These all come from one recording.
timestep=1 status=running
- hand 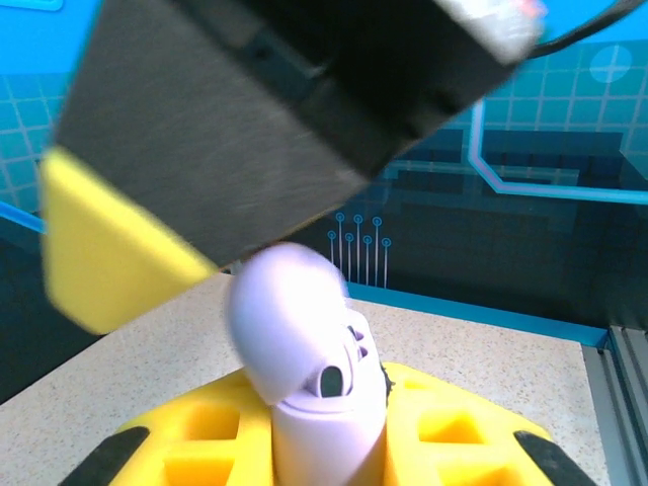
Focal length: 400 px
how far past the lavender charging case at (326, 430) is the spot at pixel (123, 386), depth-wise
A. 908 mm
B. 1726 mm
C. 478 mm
C
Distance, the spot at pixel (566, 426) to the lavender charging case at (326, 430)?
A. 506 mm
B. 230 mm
A
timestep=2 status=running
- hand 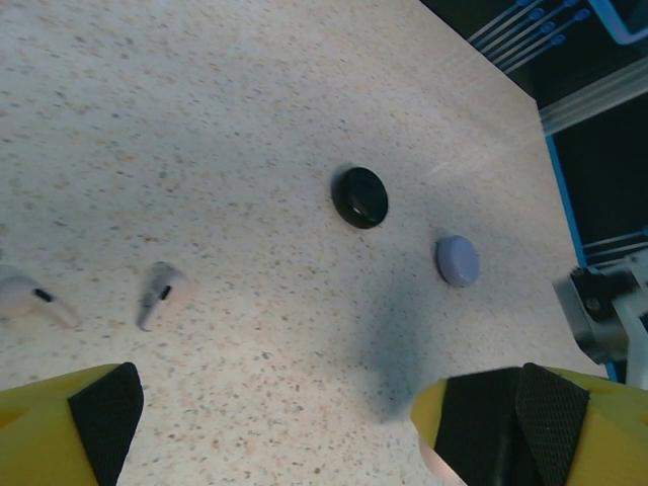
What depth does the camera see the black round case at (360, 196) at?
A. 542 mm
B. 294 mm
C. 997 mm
B
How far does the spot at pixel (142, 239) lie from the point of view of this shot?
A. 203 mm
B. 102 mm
A
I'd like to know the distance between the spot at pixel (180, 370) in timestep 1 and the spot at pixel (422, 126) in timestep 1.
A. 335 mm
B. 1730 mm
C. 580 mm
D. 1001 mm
C
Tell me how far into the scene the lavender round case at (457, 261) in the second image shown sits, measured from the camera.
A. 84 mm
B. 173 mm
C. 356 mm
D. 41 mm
C
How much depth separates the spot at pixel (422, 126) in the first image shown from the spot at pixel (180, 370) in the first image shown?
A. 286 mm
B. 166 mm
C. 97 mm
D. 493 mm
D
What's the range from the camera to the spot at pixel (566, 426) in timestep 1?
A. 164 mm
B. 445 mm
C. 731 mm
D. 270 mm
B
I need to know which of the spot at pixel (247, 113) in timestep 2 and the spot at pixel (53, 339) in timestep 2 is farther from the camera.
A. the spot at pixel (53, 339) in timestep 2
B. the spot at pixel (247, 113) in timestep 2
B
